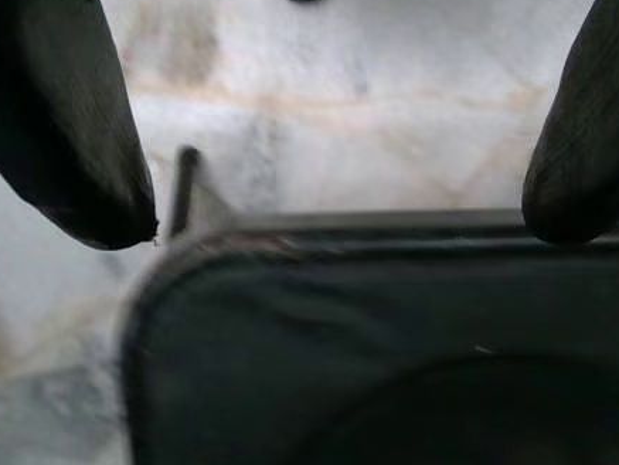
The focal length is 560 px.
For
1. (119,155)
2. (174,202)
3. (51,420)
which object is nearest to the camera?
(119,155)

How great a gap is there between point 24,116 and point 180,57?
0.60 metres

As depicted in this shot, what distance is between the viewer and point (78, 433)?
2.360 feet

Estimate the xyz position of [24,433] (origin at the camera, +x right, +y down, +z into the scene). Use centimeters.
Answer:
(-37.1, 26.1, 72.0)

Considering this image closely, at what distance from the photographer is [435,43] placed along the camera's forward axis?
652 millimetres

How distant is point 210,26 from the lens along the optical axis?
0.63 metres

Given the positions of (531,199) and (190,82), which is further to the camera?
(190,82)

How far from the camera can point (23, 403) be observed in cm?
70.6

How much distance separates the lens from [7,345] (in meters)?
0.69

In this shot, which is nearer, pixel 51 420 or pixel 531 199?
pixel 531 199

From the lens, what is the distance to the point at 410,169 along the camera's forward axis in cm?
67.0

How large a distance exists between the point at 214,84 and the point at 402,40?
0.22 m

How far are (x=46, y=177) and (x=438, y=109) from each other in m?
0.63

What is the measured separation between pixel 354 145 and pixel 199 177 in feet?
0.60

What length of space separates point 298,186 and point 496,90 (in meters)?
0.26

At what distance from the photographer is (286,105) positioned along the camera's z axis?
65.2cm

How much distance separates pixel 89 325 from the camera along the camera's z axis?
0.68 m

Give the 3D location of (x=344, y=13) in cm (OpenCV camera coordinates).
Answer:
(4.0, -24.0, 64.3)

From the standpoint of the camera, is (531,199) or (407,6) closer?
(531,199)

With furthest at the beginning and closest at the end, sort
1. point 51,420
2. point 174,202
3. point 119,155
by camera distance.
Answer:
point 51,420 > point 174,202 > point 119,155

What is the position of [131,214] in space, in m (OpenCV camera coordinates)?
(-0.029, -0.003, 0.092)

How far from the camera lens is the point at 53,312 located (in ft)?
2.23
